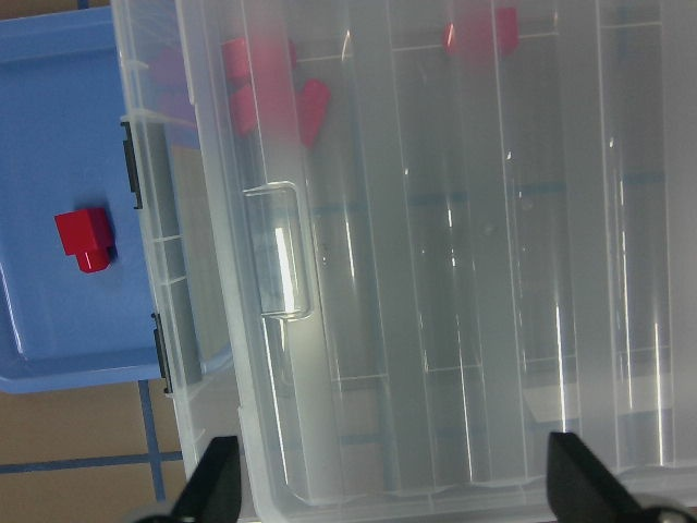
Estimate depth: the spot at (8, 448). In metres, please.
0.511 m
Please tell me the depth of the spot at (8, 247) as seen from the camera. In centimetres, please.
47.7 cm
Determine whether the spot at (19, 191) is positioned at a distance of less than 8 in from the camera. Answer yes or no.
no
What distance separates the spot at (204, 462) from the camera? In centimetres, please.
12.8 cm
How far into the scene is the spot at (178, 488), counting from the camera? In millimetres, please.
517 mm
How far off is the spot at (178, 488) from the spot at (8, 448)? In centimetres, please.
17.7 cm
